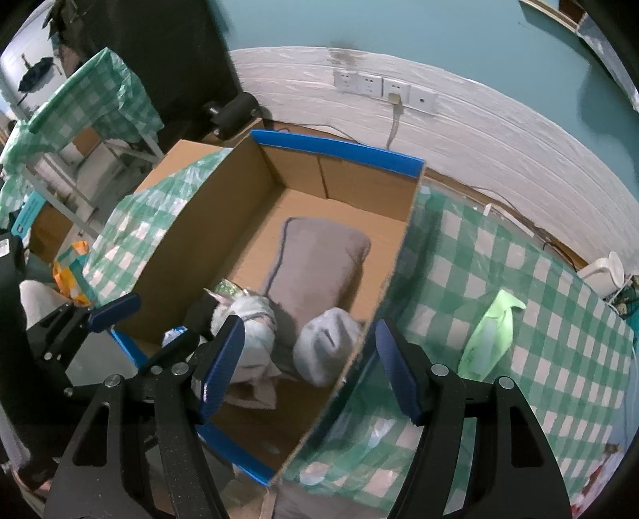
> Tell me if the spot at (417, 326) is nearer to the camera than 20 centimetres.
No.
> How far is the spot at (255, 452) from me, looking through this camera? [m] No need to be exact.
Approx. 0.15 metres.
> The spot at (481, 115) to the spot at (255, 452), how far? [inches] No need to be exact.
Approx. 33 inches.
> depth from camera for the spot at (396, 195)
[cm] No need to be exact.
Approx. 27 centimetres.
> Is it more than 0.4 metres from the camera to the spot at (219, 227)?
No.
